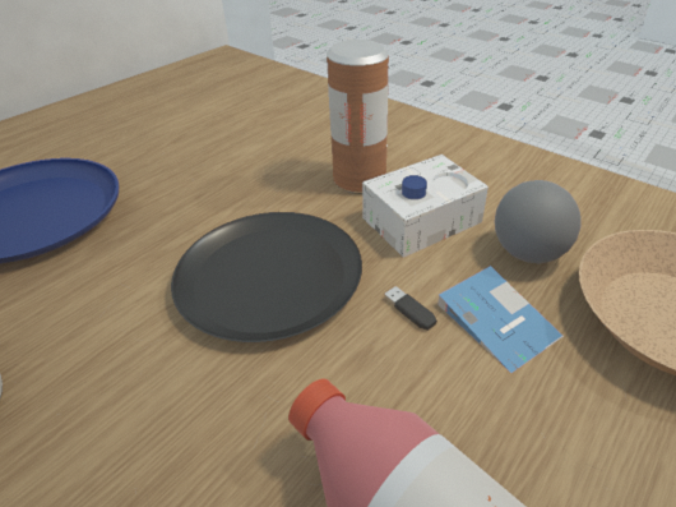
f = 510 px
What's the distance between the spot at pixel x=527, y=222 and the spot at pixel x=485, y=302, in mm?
approx. 67 mm

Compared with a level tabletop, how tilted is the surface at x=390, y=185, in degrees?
approx. 0°

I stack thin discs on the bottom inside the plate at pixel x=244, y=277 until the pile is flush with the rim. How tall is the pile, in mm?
approx. 8 mm

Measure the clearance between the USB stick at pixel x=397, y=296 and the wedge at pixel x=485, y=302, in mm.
approx. 12 mm

